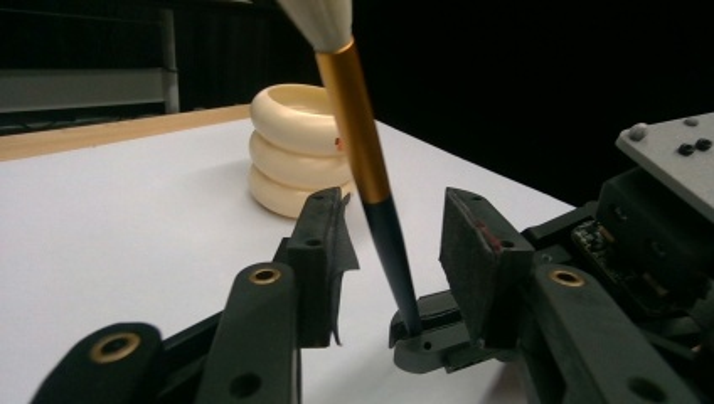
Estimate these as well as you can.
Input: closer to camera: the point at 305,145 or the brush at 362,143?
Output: brush at 362,143
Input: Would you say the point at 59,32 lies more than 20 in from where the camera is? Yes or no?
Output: Yes.
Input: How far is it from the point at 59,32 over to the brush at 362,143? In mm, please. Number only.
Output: 1806
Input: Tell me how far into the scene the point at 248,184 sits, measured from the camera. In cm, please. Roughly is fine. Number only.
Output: 37
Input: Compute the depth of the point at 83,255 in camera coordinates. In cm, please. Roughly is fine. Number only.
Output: 25
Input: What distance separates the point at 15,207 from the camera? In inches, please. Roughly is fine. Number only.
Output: 11
